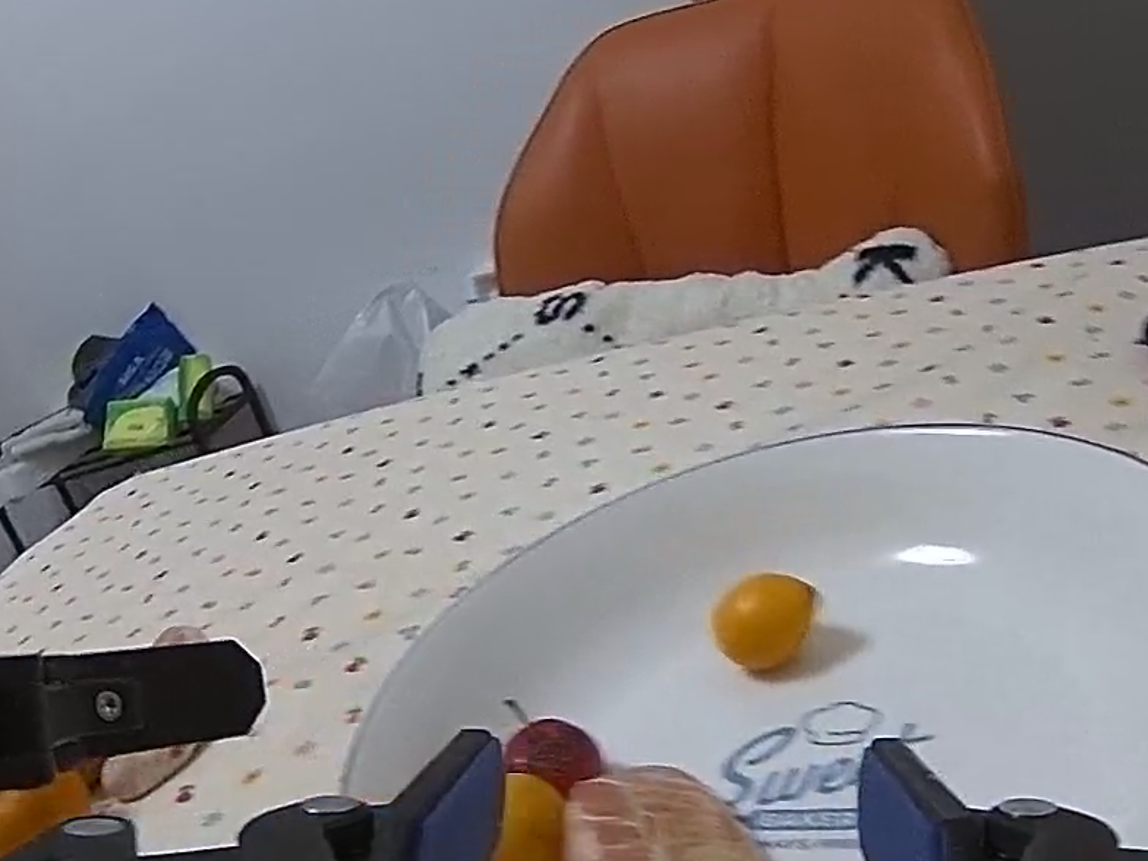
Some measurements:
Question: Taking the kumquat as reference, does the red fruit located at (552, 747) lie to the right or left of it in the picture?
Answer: left

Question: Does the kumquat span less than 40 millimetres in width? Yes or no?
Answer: yes

